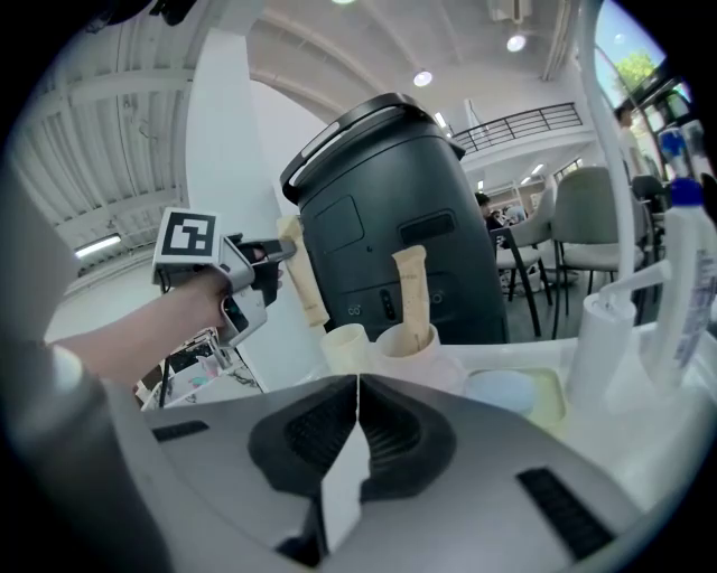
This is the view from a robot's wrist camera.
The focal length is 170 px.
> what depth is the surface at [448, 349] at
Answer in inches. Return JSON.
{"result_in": 9.6}
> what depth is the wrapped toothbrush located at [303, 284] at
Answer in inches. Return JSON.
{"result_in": 10.7}
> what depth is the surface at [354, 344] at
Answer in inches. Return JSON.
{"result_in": 10.2}
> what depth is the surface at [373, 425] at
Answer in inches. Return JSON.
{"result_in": 3.3}
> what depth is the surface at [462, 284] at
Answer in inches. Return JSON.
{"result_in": 13.8}
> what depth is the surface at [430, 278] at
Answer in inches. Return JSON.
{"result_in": 14.7}
